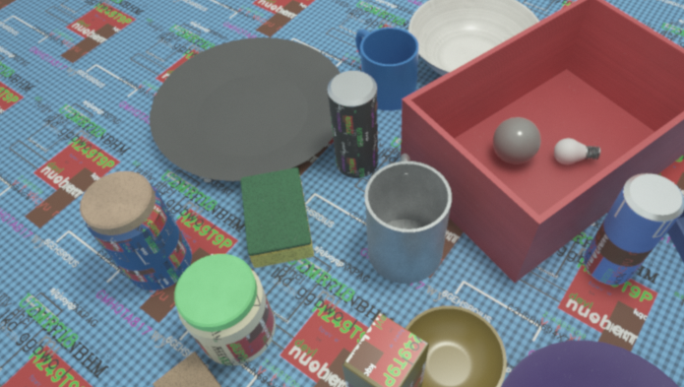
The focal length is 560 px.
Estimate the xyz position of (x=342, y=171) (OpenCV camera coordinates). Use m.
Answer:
(0.000, -0.027, 0.687)

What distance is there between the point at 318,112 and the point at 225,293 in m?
0.325

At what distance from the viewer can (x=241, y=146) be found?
0.728m

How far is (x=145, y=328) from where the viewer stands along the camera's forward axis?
0.594 m

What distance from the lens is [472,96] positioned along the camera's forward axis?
2.202ft

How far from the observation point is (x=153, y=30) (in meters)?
0.885

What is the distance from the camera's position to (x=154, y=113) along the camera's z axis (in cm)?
74.5

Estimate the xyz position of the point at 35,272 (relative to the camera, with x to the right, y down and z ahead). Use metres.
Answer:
(-0.345, 0.089, 0.644)

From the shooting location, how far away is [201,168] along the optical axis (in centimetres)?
68.9

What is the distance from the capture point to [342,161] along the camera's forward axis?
66.8 cm

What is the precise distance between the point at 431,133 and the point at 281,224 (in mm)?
191

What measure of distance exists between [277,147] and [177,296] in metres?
0.276

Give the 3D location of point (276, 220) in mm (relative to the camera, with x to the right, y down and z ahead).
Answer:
(-73, 30, 622)

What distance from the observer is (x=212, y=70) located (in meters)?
0.804

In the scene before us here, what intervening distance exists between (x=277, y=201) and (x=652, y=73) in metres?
0.475

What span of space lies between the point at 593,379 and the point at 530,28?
1.302 ft

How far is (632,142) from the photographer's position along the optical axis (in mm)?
691
